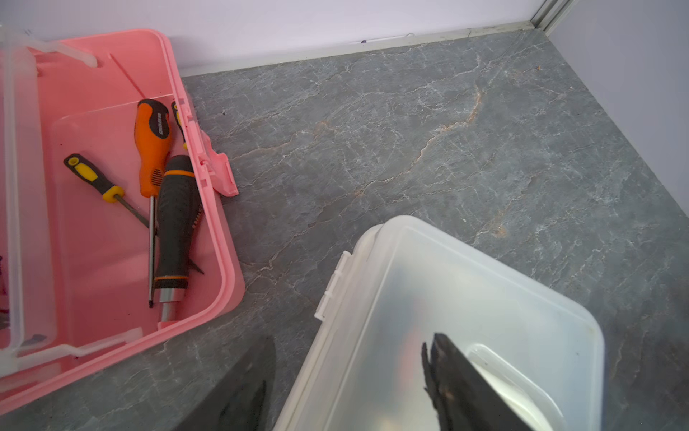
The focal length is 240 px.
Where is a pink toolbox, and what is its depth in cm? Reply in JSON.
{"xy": [111, 242], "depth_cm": 23.2}
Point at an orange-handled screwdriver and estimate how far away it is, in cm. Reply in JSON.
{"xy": [153, 141], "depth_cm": 24.5}
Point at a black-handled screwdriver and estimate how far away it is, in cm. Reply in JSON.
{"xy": [175, 224], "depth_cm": 21.9}
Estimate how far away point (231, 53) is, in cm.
33.3
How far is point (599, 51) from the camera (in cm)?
41.7
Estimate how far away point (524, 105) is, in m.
0.385
